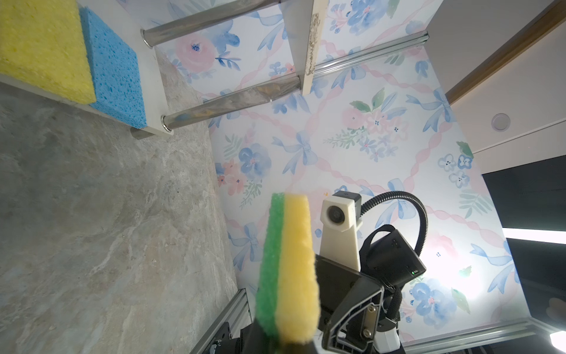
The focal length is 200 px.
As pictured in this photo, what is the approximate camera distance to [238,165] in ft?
2.755

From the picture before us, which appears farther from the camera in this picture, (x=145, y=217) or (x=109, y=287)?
(x=145, y=217)

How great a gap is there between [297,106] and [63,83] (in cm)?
74.8

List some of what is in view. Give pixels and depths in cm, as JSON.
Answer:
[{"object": "sponge", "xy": [288, 269], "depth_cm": 7.5}]

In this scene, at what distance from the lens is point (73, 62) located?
211 millimetres

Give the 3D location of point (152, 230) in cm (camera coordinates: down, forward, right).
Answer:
(8.5, 37.2, -23.7)

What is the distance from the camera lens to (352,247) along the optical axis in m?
0.226

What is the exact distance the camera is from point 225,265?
65.2 centimetres

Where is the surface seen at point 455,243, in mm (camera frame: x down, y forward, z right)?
(200, 693, 621)

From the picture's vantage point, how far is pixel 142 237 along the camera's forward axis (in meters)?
0.346

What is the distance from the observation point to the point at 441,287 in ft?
2.252

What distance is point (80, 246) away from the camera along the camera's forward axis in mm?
248

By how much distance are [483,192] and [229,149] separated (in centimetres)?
96.5

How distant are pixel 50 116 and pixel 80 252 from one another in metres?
0.166

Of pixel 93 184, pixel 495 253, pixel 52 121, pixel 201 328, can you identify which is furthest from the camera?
pixel 495 253

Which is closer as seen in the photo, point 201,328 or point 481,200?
point 201,328

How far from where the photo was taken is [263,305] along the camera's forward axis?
0.068 metres

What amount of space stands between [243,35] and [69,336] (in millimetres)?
729
